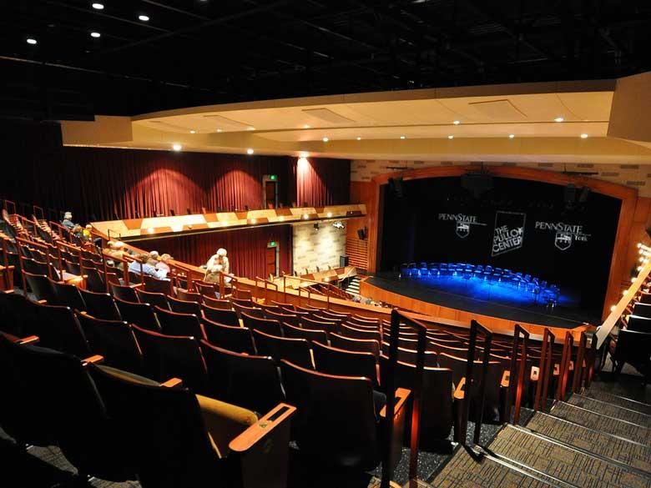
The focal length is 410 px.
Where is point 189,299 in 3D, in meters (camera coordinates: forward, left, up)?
(5.25, 1.72, -0.71)

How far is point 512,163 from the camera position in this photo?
13.9 meters

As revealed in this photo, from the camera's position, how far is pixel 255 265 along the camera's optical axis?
15.2 metres

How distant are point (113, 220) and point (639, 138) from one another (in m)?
11.0

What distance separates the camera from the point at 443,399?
2410 millimetres

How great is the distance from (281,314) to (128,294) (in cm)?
167

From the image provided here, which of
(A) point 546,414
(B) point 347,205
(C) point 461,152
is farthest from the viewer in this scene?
(B) point 347,205

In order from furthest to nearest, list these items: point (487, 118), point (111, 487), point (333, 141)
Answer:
point (333, 141), point (487, 118), point (111, 487)

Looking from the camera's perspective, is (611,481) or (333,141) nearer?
(611,481)

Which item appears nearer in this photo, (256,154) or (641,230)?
(641,230)

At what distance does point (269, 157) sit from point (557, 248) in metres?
10.8

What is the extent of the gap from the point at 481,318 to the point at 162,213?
375 inches

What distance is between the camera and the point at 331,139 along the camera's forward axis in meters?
12.1

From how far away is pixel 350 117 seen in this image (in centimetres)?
637

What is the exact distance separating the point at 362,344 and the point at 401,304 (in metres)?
11.0

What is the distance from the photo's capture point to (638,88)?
3590 mm

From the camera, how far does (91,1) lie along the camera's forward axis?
5.45 meters

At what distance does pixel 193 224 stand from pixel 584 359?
33.0 feet

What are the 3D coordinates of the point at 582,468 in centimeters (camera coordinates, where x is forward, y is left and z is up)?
(252, -157, -136)

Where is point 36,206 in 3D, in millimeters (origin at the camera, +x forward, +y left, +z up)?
(9602, 6710, 871)

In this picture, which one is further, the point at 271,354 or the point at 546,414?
the point at 546,414

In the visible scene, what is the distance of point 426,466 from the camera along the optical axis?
232 centimetres

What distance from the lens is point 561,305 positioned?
45.9 ft
